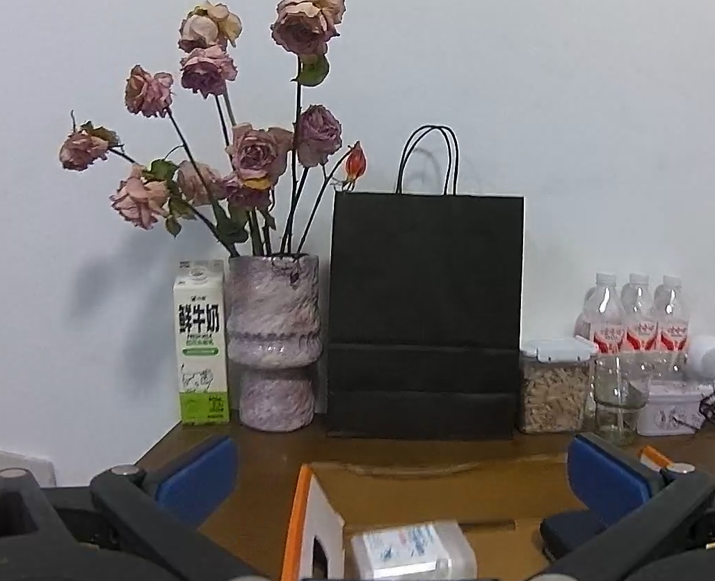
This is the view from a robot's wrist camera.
1. how far away is the point at (261, 206) from the camera in this shot
around 610 millimeters
2. Does the gap between the lens and the point at (394, 285) exceed 900 millimeters? (yes/no)
no
3. Guess how far the point at (264, 352) is from the lens.
around 674 millimeters
4. What depth does the camera see the point at (49, 39) at?
around 776 millimeters
